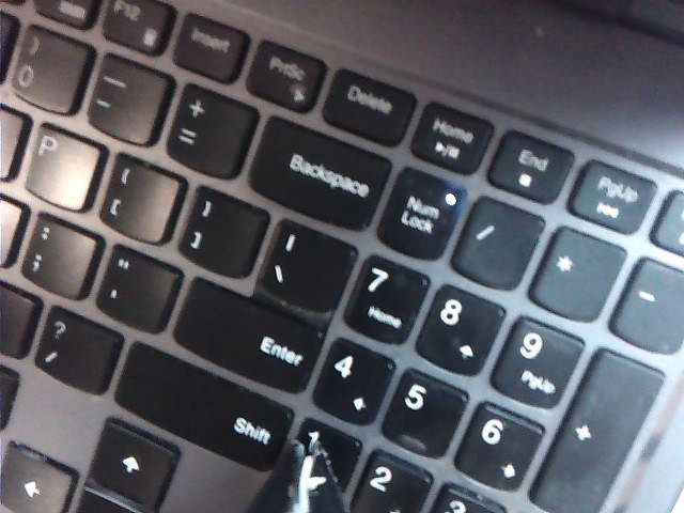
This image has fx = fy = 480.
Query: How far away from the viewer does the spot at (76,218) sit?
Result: 4.2 in
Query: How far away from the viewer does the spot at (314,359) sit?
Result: 4.0 in
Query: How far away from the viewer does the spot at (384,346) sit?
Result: 3.9 in
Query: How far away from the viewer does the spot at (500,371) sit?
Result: 3.8 in
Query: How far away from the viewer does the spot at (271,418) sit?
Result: 4.1 in
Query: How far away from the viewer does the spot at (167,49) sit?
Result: 4.0 in
